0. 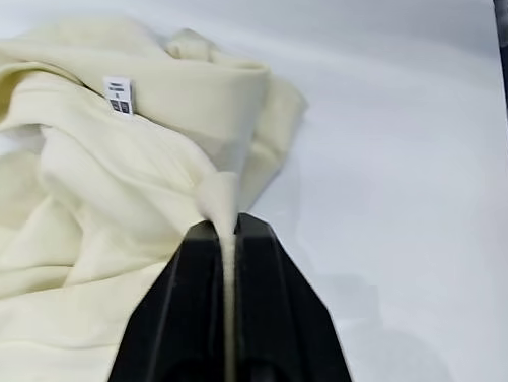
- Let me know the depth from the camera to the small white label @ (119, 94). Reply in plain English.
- The depth is 0.138 metres.
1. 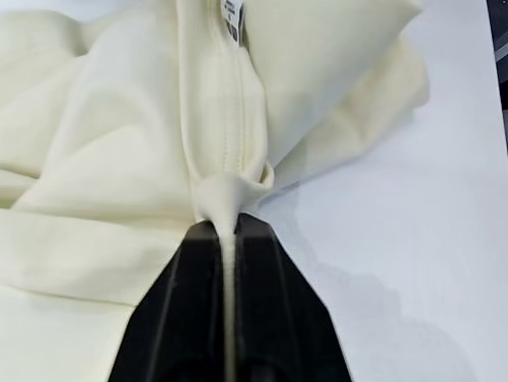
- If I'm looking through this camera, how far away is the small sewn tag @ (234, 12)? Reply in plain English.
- That's 0.116 metres.
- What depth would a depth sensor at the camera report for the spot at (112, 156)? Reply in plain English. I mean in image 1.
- The spot at (112, 156) sits about 0.104 metres away.
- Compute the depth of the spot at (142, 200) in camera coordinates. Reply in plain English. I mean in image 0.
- It's 0.113 metres away.
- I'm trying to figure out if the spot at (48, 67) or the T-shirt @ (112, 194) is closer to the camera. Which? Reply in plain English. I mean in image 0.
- The closer one is the T-shirt @ (112, 194).
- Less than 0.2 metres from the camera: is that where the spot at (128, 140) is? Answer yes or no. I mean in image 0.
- Yes
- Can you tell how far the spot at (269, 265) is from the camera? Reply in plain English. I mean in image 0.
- Depth: 0.067 metres.
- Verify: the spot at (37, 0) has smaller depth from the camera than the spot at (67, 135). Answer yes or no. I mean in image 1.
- No
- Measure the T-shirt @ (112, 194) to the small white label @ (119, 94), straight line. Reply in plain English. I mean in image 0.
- Looks like 0.049 metres.
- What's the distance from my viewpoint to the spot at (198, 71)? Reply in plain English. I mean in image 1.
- 0.111 metres.
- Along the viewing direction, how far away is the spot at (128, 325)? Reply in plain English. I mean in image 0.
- Maybe 0.060 metres.
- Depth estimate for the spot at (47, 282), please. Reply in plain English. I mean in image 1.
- Close to 0.094 metres.
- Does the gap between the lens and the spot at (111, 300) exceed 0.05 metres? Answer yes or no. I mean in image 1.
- Yes
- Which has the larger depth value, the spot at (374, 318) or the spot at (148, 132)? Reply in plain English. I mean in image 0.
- Farther: the spot at (374, 318)
